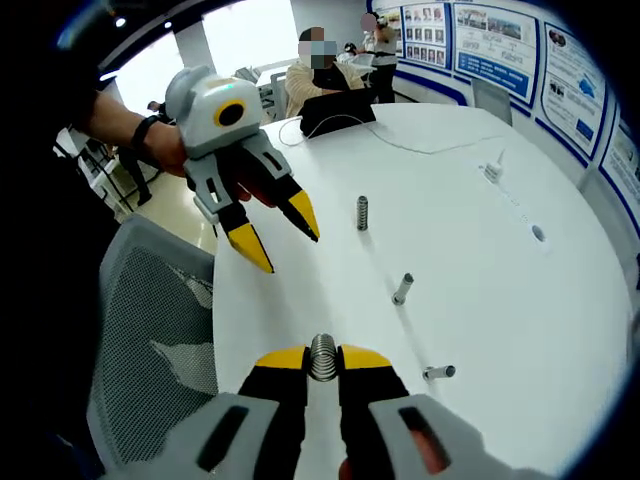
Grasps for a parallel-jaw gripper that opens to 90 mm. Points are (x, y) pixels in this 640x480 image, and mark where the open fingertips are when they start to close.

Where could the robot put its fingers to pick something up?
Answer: [[391, 280], [414, 302]]

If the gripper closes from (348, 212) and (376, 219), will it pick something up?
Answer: Yes

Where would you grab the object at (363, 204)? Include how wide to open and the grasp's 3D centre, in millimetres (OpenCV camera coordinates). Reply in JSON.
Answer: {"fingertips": [[352, 227], [371, 203]], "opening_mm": 55, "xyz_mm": [53, -46, 288]}

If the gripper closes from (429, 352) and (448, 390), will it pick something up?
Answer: Yes

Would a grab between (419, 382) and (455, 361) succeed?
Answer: Yes

